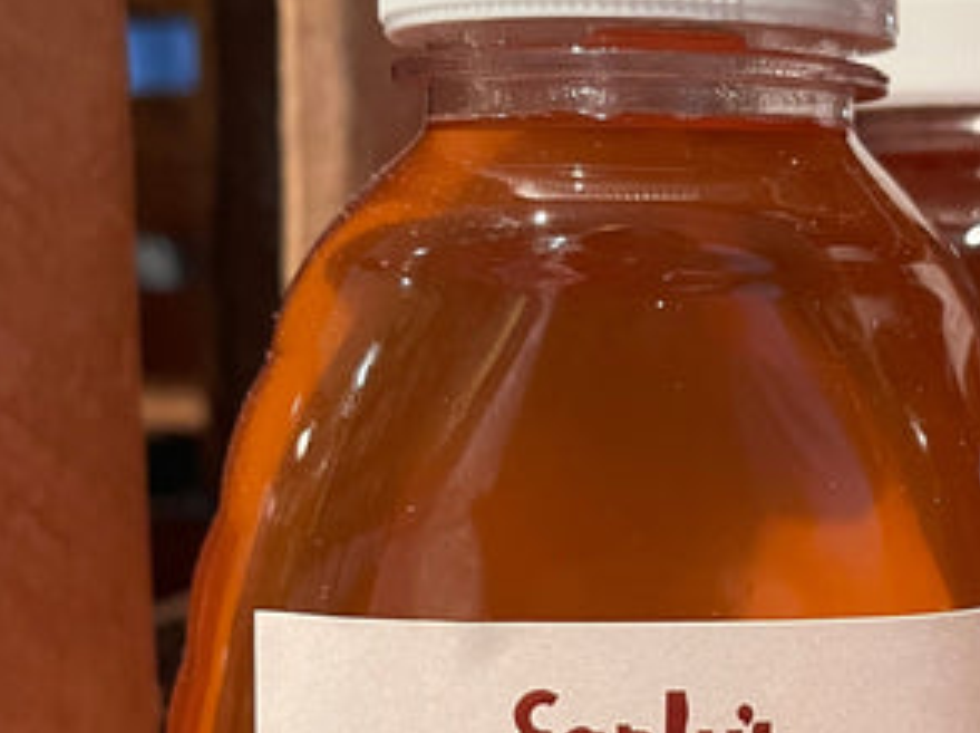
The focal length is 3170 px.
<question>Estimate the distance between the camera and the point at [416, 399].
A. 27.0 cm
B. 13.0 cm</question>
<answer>A. 27.0 cm</answer>
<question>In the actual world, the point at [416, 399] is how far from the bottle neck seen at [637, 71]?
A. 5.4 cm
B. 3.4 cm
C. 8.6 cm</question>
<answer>B. 3.4 cm</answer>
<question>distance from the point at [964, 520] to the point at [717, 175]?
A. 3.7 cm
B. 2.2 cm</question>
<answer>A. 3.7 cm</answer>
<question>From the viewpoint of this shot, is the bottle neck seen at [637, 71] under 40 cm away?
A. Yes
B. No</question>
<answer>A. Yes</answer>
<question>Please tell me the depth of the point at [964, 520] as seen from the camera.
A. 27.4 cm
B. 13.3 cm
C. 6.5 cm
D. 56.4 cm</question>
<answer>A. 27.4 cm</answer>
